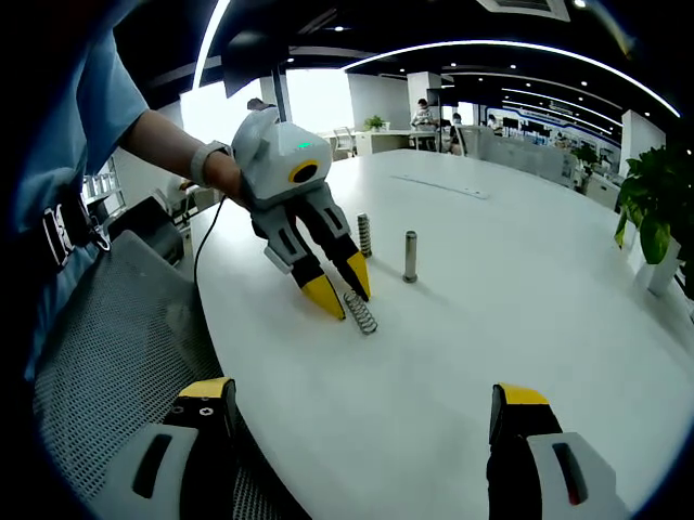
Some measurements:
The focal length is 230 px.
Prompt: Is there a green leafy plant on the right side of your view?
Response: Yes, a green leafy plant is on the right side.

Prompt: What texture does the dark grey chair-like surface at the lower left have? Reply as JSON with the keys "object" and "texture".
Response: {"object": "dark grey chair-like surface", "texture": "mesh"}

Prompt: Give the depth of the bare metal pin near (409,256) relative to the camera.
Response: 24.2 centimetres.

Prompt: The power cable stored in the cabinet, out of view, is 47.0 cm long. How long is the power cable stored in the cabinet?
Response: 47.0 cm

Prompt: Let me know whether the loose spring near (361,312) is farther from the camera than 50 centimetres.
Response: Nope.

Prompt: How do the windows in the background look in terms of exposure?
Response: The windows are overexposed and look almost pure white.

